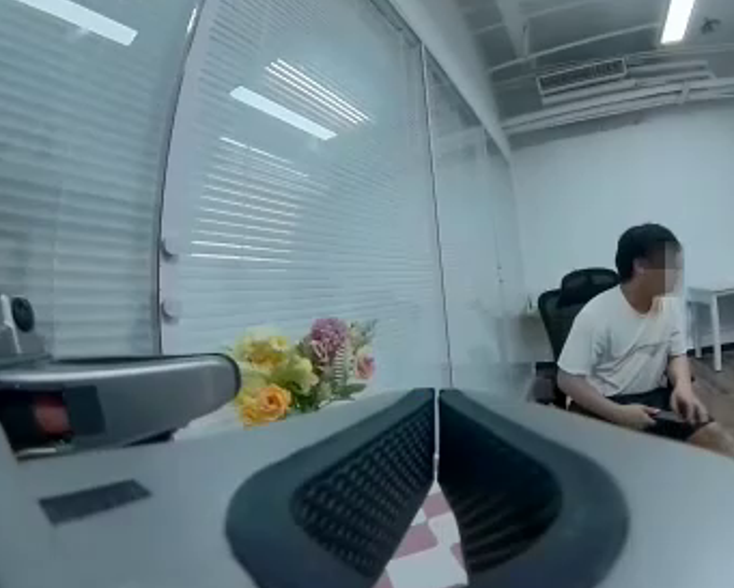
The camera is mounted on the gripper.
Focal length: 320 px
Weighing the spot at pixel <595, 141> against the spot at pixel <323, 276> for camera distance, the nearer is the spot at pixel <323, 276>.
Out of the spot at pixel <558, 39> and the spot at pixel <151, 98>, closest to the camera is the spot at pixel <151, 98>.
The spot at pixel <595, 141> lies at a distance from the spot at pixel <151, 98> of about 12 ft.
